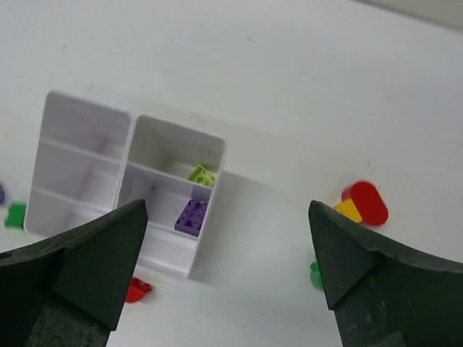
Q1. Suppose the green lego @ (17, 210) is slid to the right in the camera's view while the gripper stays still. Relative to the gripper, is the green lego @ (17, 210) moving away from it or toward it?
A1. toward it

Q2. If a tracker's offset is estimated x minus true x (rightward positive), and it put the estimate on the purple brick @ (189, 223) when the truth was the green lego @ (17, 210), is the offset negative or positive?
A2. positive

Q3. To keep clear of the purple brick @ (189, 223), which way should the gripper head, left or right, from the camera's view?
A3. right

